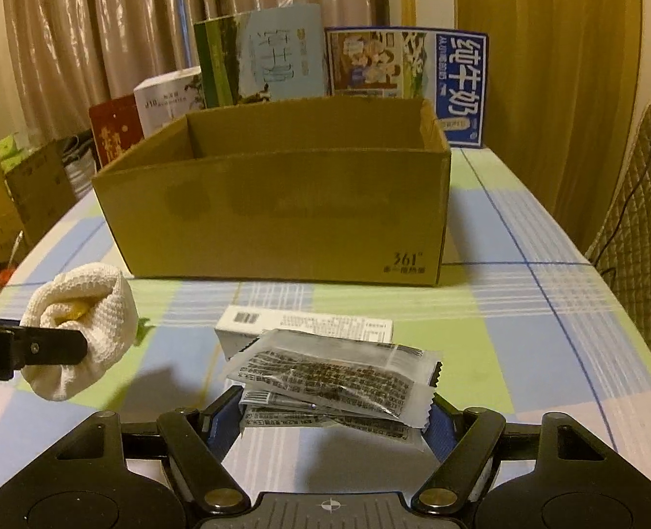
**Distance of the white carton at (307, 321) from camera < 0.3 m?
1: No
2: Yes**
2

**Depth to pixel (304, 308), please.
1: 0.074 m
2: 0.154 m
3: 0.320 m
4: 0.035 m**
3

**In this photo, does pixel (429, 80) lie less than 0.28 m from the point the shot was taken from?
1: Yes
2: No**
2

**Please report the distance between the lens and pixel (331, 406).
1: 0.235 m
2: 0.472 m
3: 0.117 m**
3

**which one is more distant pixel (168, 41) or pixel (600, 358)
1: pixel (168, 41)
2: pixel (600, 358)**
1

**Pixel (196, 207) closer than 0.2 m to the lens?
1: Yes
2: No**
2

